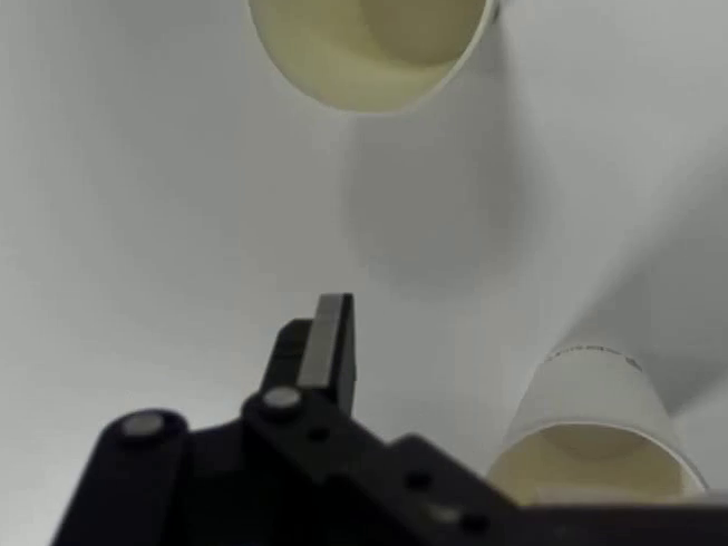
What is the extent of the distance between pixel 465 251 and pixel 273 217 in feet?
0.293

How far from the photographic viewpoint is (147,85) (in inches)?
13.74

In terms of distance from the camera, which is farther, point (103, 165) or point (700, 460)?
point (103, 165)

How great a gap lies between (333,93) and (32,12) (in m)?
0.186

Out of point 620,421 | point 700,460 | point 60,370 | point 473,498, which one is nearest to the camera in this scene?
point 473,498

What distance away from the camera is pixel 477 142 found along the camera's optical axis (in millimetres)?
313

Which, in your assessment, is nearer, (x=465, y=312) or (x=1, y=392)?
(x=465, y=312)

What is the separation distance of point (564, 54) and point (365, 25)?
8.2 cm

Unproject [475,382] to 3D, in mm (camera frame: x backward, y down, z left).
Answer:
(-348, 50, -51)

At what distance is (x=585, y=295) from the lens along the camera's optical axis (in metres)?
0.321

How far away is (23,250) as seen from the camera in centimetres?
39.8

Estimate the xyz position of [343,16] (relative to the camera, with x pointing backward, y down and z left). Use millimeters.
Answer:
(-294, -101, 8)

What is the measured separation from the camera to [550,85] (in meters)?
0.298

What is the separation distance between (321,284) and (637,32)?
17.3cm

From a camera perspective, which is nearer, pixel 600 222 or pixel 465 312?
pixel 600 222

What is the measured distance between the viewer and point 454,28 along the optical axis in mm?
301

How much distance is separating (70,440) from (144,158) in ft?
0.551

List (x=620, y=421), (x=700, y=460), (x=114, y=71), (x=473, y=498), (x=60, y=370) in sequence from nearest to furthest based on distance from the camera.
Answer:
(x=473, y=498) → (x=620, y=421) → (x=700, y=460) → (x=114, y=71) → (x=60, y=370)

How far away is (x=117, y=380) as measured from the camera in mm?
406

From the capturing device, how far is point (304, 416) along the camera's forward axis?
113mm

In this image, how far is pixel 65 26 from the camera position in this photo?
0.352 metres

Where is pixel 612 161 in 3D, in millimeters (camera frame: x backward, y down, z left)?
(-300, -45, -100)

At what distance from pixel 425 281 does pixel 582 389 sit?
95 mm
